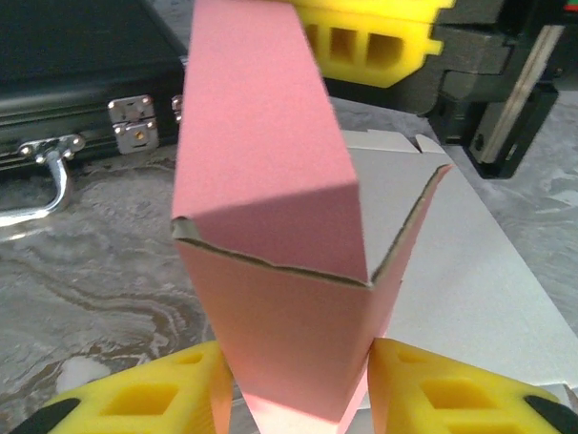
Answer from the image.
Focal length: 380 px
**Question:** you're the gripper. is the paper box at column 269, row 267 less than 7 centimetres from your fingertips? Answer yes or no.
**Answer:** Yes.

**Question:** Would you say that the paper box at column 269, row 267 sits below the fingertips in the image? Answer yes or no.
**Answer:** No.

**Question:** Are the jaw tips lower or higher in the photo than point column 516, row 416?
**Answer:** Higher.

